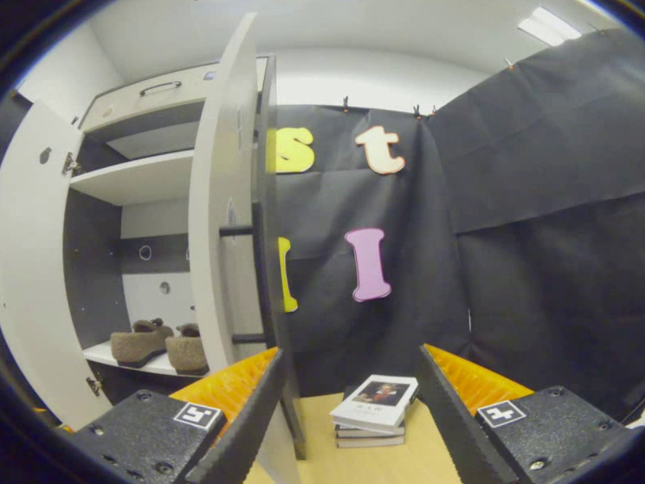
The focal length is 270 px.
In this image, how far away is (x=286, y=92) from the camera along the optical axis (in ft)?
3.697

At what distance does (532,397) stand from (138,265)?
0.860 m

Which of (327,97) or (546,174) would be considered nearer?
(546,174)

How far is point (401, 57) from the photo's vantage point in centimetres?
128.6

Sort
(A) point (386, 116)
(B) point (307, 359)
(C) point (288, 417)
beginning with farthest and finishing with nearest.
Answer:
(A) point (386, 116), (B) point (307, 359), (C) point (288, 417)

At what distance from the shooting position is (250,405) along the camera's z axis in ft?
0.277

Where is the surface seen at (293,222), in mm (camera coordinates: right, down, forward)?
(-109, -81, 953)

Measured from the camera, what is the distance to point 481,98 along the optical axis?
0.788 metres

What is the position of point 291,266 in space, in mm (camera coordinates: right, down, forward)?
(-110, 98, 916)

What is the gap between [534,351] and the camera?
23.87 inches

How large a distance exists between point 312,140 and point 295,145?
0.279 ft

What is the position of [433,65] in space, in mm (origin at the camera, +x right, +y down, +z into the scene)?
(736, -1439, 1288)

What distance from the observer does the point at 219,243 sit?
0.189m

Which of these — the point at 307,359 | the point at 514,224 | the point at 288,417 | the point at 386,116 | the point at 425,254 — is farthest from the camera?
the point at 386,116

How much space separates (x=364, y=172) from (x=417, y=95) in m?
0.763

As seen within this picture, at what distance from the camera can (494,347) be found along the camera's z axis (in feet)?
2.592

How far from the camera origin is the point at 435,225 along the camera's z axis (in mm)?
998

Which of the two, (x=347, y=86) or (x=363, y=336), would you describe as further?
(x=347, y=86)

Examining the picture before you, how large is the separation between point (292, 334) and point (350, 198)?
62.2cm

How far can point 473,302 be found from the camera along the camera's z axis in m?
0.908

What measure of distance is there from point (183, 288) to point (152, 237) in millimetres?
194

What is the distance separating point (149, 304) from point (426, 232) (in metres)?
1.047

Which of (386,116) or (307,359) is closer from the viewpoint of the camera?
(307,359)
